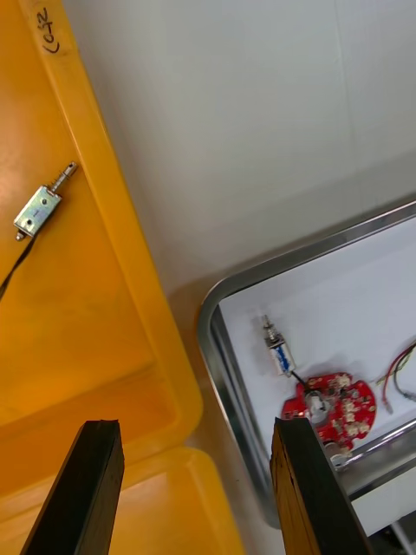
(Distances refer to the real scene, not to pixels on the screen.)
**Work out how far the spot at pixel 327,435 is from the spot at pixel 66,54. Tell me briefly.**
I get 350 mm.

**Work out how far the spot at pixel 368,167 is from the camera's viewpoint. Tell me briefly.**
It's 272 mm away.

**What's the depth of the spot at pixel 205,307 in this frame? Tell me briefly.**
It's roughly 233 mm from the lens.

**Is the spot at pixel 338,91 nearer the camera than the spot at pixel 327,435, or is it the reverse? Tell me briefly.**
It's the spot at pixel 338,91.

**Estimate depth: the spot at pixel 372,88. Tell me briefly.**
The depth is 257 mm.

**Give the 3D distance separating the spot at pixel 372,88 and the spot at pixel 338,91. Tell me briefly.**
I'd say 30 mm.

